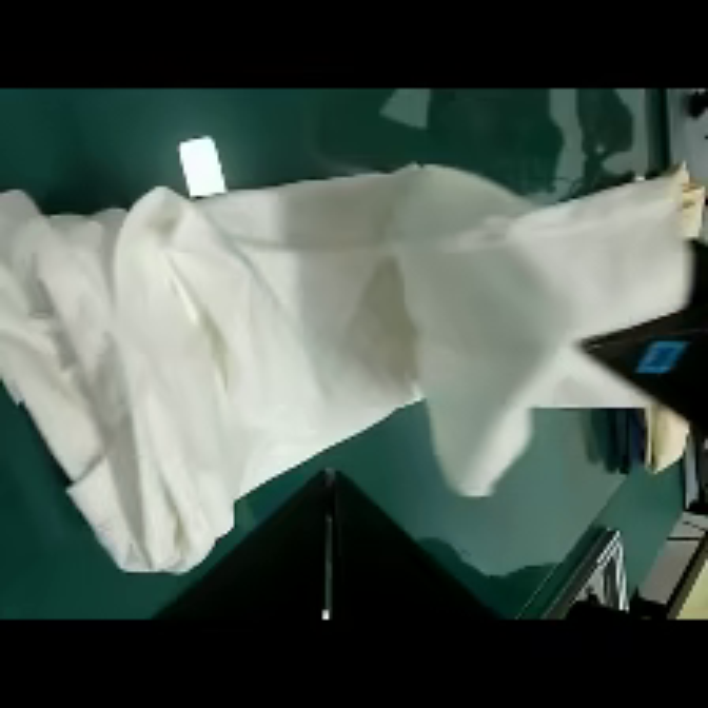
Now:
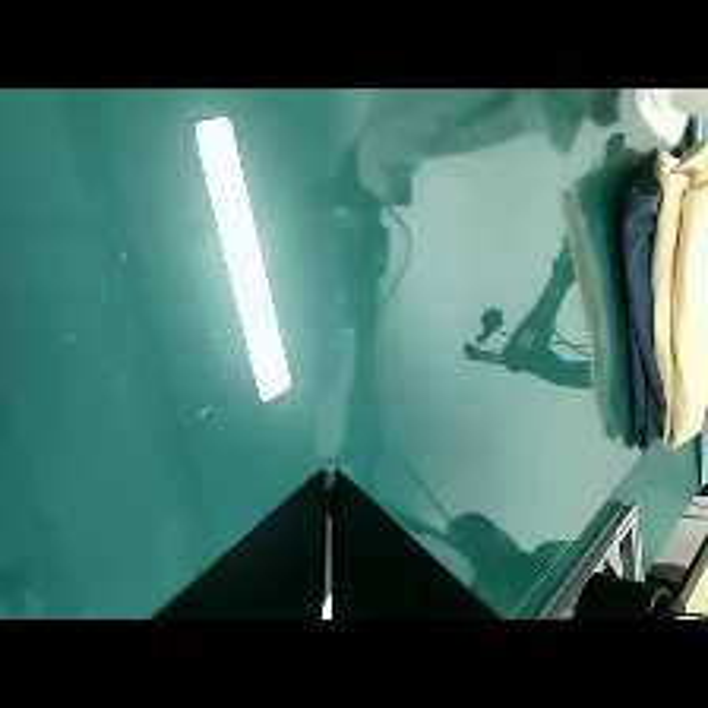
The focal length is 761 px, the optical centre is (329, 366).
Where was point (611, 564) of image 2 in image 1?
[595, 592]
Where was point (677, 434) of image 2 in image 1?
[659, 459]
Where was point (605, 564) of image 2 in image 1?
[588, 591]
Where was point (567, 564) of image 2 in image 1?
[549, 592]
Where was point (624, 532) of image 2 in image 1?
[606, 560]
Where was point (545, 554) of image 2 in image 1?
[525, 584]
